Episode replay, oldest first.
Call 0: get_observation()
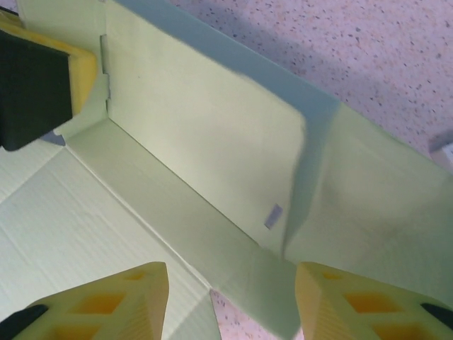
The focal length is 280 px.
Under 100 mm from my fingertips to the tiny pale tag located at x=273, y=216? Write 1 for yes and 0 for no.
1
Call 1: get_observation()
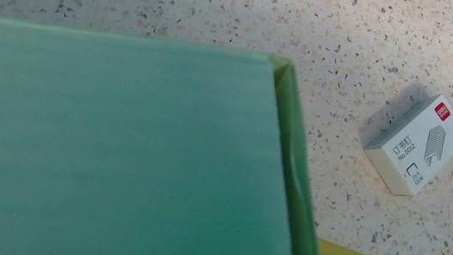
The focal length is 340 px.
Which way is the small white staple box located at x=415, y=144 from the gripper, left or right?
Right, judging by the image.
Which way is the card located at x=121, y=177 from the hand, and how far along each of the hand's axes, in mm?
20 mm to the left, 38 mm up and 23 mm back in the hand's frame.
